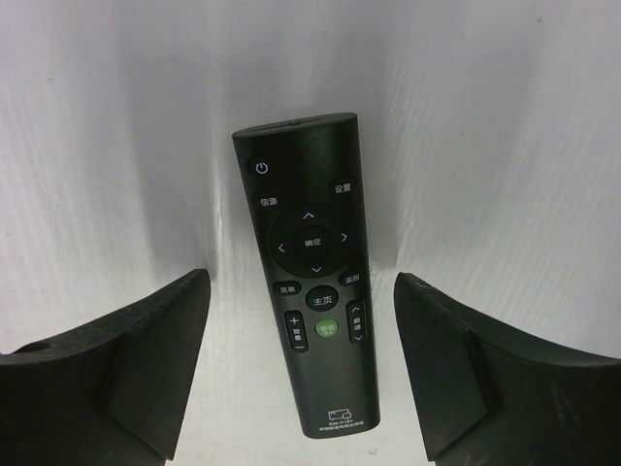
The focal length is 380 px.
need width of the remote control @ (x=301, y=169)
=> 37 mm.
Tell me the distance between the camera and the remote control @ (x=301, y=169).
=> 119 mm.
